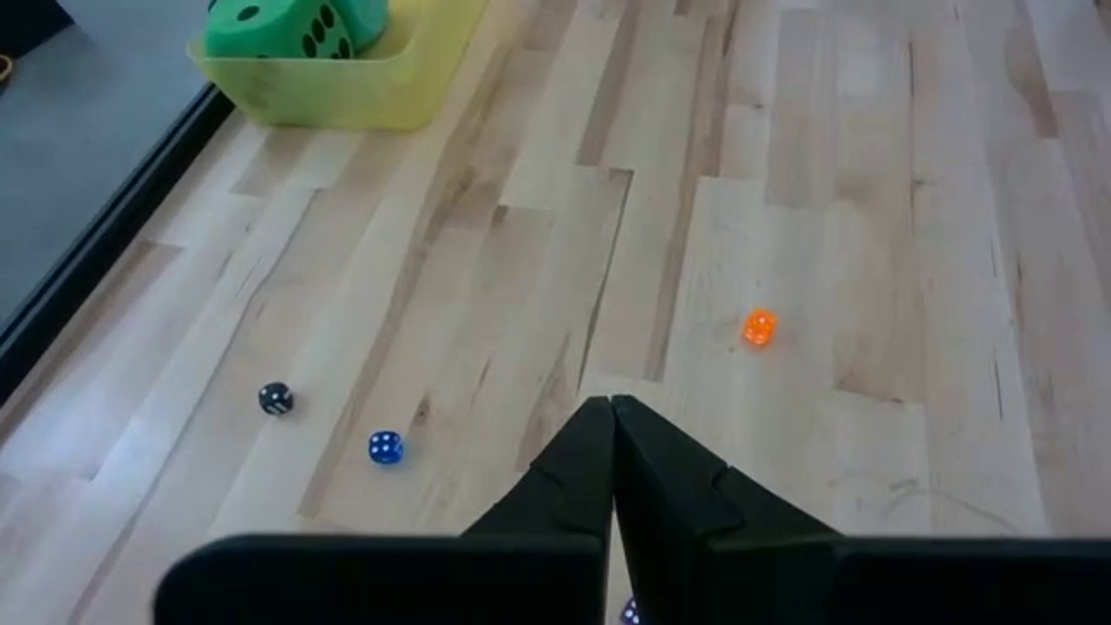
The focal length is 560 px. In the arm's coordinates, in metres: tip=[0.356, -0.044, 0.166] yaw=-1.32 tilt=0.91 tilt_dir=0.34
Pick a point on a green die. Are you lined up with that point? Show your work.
Green die: pixel (261, 28)
Going straight down, the gripper lands at: (628, 559)
Gap right in the image ≈ -0.236 m
Gap up in the image ≈ 0.344 m
Image right, in the arm's axes = (cos(yaw), sin(yaw)) = (cos(-1.32), sin(-1.32)) = (0.248, -0.969)
Image up, in the arm's axes = (-sin(yaw), cos(yaw)) = (0.969, 0.248)
Move = gap right · image right + gap up · image up = -0.236 · (0.248, -0.969) + 0.344 · (0.969, 0.248) = (0.275, 0.314) m
New position = tip + move = (0.356, -0.044) + (0.275, 0.314) = (0.631, 0.270) m
Distance to move = √(0.275² + 0.314²) = 0.417 m
Lined up (within 0.02 m)? 0.417 ≥ 0.02, so no
